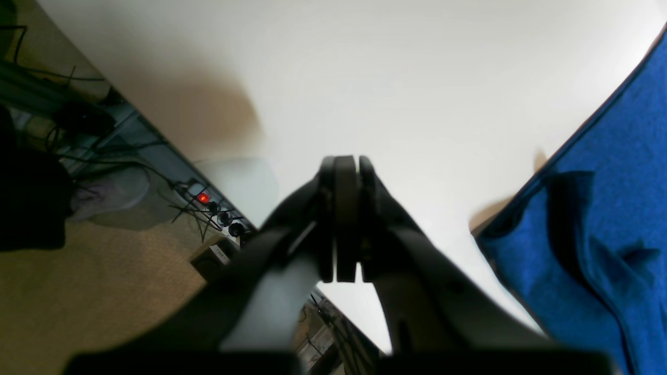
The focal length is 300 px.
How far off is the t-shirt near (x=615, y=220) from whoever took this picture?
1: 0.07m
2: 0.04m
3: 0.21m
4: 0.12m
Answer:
3
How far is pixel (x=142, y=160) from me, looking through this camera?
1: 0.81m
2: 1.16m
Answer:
1
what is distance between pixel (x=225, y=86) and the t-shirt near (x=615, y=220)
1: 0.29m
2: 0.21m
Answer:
1
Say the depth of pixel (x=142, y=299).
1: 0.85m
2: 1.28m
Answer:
1
